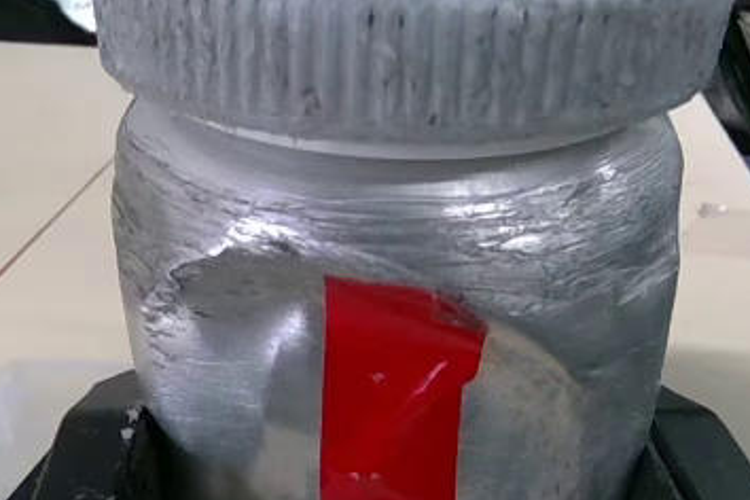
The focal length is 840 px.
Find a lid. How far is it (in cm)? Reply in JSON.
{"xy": [418, 3], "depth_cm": 5.2}
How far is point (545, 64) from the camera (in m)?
0.05
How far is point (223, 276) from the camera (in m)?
0.06
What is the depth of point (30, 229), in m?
0.41
